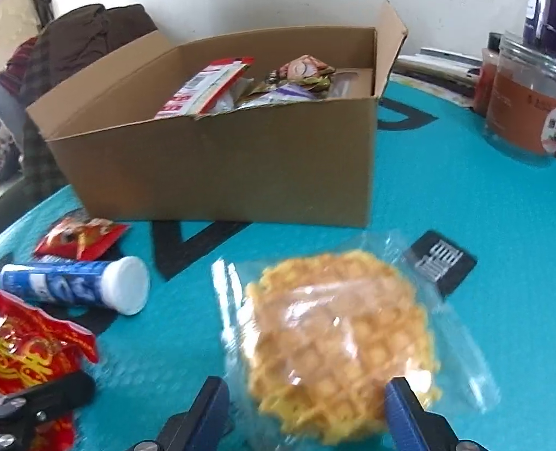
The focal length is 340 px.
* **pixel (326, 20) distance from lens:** 559 millimeters
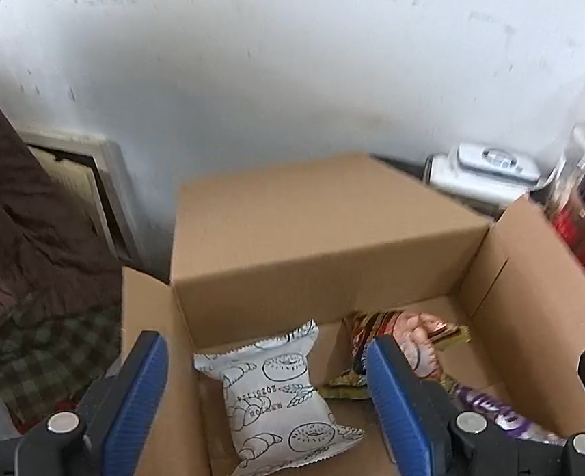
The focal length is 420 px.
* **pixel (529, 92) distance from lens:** 388 millimeters
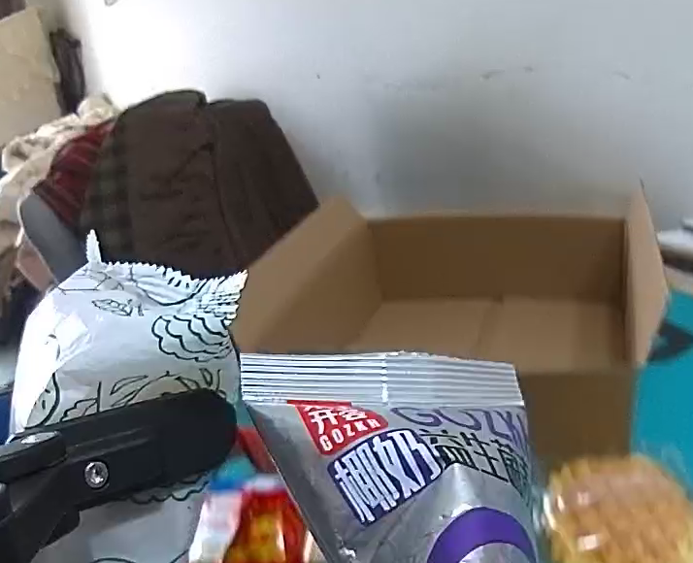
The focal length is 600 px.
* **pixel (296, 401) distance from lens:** 108 millimeters
